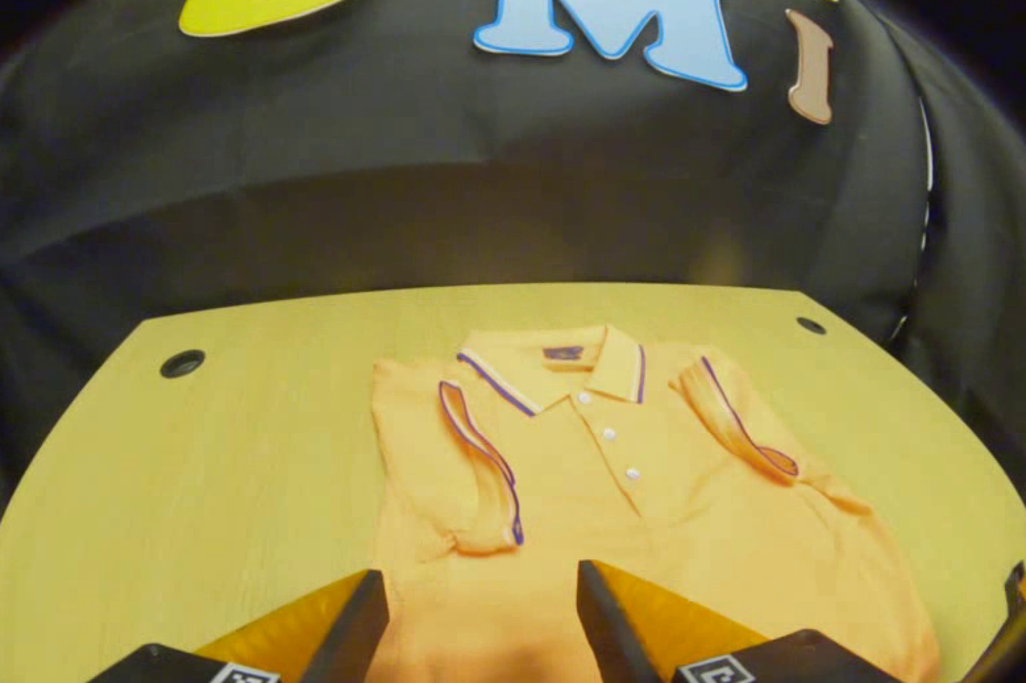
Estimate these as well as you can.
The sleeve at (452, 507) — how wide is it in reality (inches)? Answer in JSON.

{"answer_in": 3.3}

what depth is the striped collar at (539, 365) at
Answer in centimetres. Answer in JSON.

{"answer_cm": 38.5}

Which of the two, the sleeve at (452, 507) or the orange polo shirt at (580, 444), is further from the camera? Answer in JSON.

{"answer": "orange polo shirt"}

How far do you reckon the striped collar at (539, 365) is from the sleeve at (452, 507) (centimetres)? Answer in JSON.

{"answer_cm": 18.6}

